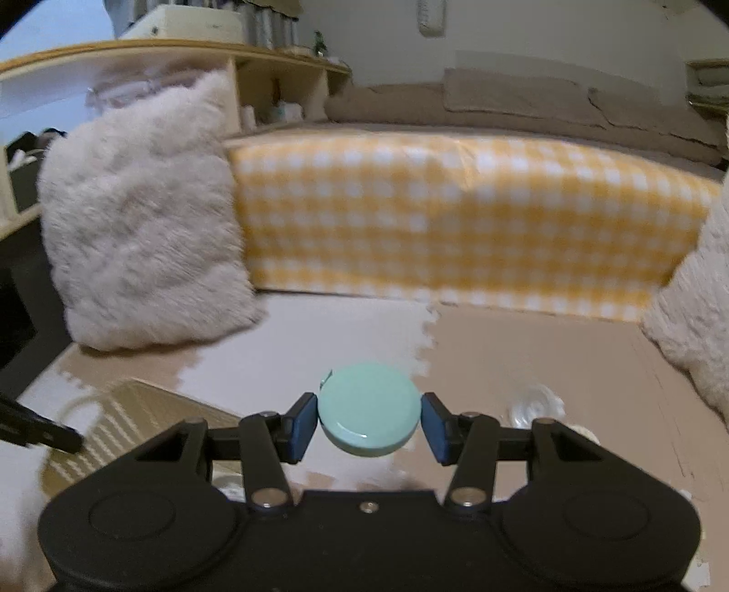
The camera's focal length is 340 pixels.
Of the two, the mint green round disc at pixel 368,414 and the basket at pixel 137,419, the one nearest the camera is the mint green round disc.
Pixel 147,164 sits 326 mm from the camera.
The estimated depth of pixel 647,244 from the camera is 322 mm.
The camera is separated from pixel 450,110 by 1199 mm.
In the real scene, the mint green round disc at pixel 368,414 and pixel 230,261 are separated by 367 mm, point to point.
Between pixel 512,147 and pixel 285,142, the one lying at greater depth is pixel 285,142.
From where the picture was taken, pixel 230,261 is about 426 mm away.
